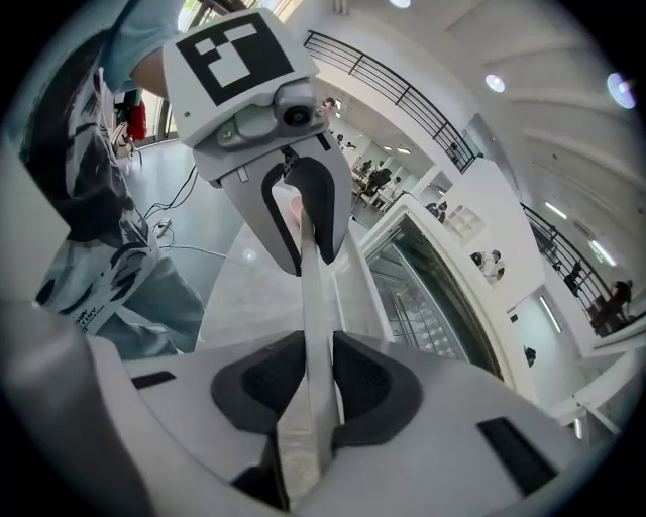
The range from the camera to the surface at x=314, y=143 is 10.6 centimetres.
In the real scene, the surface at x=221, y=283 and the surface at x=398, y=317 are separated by 47.9 centimetres, point to point.
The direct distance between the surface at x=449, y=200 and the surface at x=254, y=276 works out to 523.1 centimetres.
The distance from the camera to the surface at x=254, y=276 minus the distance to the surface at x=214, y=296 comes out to 7.0 centimetres.
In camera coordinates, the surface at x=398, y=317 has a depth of 42.8 centimetres.
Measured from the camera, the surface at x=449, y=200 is 348.2 centimetres away.
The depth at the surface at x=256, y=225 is 10.7 centimetres.
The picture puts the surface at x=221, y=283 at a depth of 24.7 centimetres.
